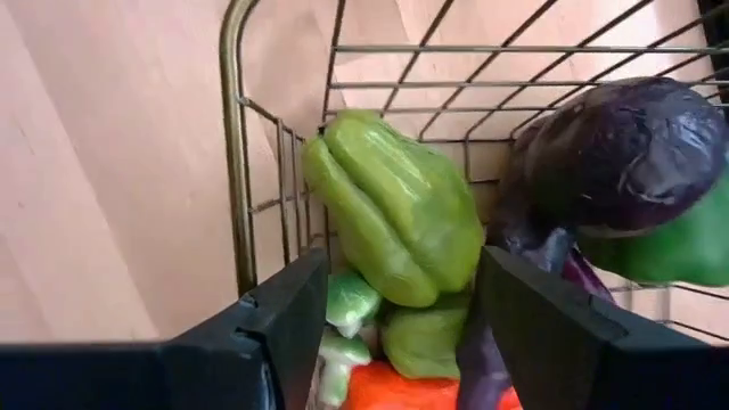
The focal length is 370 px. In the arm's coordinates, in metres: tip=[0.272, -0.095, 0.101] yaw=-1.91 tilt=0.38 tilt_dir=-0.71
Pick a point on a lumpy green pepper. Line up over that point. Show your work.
Lumpy green pepper: pixel (393, 205)
Where the gripper would land: (372, 246)
Error right in the image ≈ 0.008 m
Error up in the image ≈ 0.018 m
Image right, in the arm's axes = (cos(yaw), sin(yaw)) = (cos(-1.91), sin(-1.91)) = (-0.333, -0.943)
Image up, in the arm's axes = (-sin(yaw), cos(yaw)) = (0.943, -0.333)
Move = error right × image right + error up × image up = 0.008 × (-0.333, -0.943) + 0.018 × (0.943, -0.333) = (0.014, -0.014) m
New position = tip + move = (0.272, -0.095) + (0.014, -0.014) = (0.286, -0.109) m
Distance to move = √(0.014² + (-0.014)²) = 0.01980 m
Lined up to begin with (within 0.02 m)? 0.01980 < 0.02, so yes
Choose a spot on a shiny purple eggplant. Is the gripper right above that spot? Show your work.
Shiny purple eggplant: pixel (627, 149)
Where the gripper would land: (372, 246)
Error right in the image ≈ 0.089 m
Error up in the image ≈ 0.038 m
Image right, in the arm's axes = (cos(yaw), sin(yaw)) = (cos(-1.91), sin(-1.91)) = (-0.333, -0.943)
Image up, in the arm's axes = (-sin(yaw), cos(yaw)) = (0.943, -0.333)
Move = error right × image right + error up × image up = 0.089 × (-0.333, -0.943) + 0.038 × (0.943, -0.333) = (0.006, -0.097) m
New position = tip + move = (0.272, -0.095) + (0.006, -0.097) = (0.278, -0.192) m
Distance to move = √(0.006² + (-0.097)²) = 0.097 m
Lined up (within 0.02 m)? 0.097 ≥ 0.02, so no
